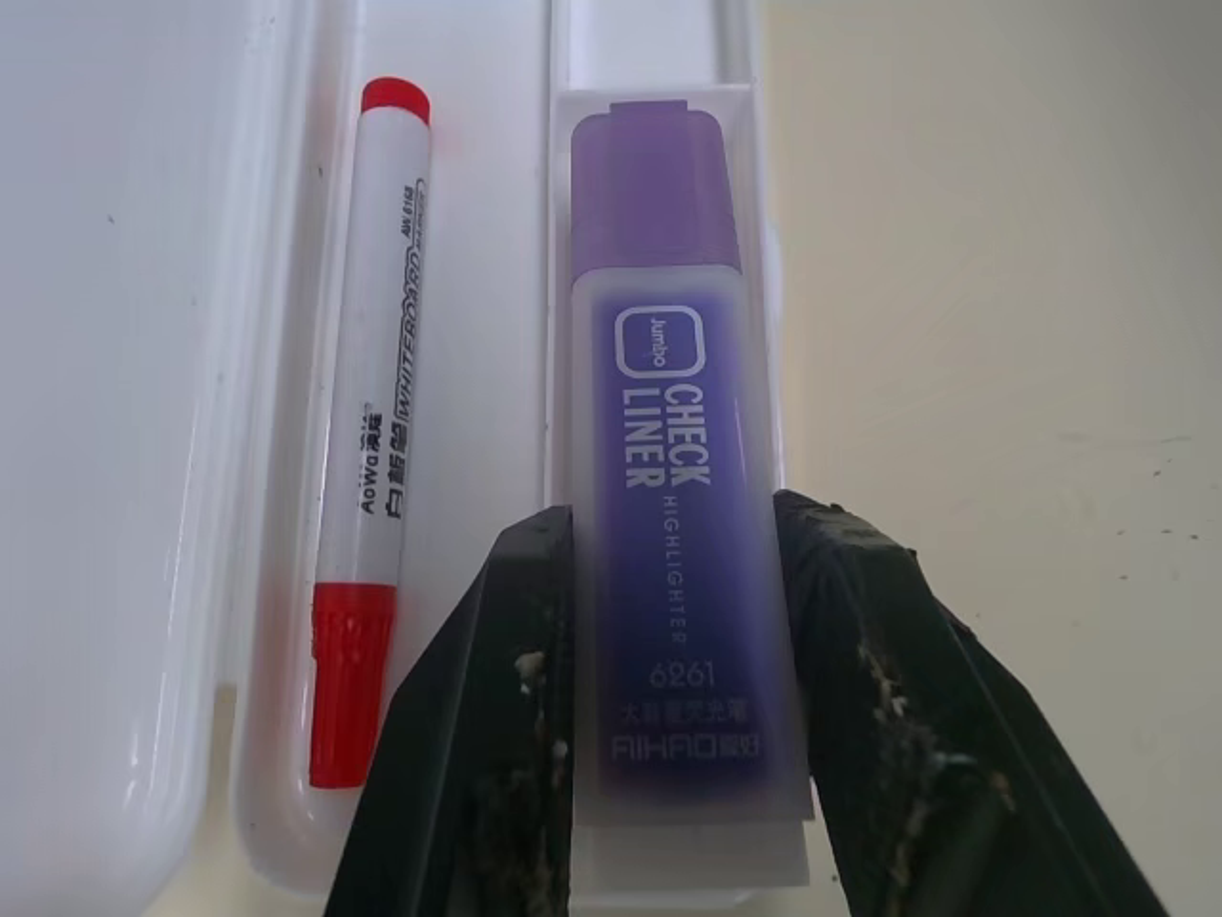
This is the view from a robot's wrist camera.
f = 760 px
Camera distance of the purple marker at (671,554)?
Looks like 8.3 cm.

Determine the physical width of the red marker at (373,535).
Looks like 1.4 cm.

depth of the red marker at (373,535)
Somewhere near 13.5 cm.

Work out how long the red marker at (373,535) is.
13.3 cm.

